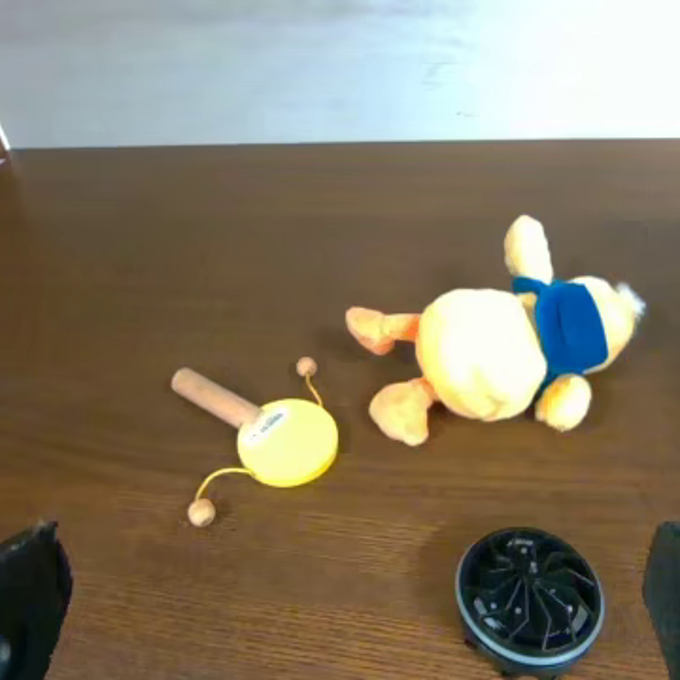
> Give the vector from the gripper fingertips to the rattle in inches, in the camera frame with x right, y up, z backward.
(-1.5, -0.4, -8.4)
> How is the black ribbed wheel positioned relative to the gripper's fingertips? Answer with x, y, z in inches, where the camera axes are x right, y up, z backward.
(2.4, -2.1, -4.8)
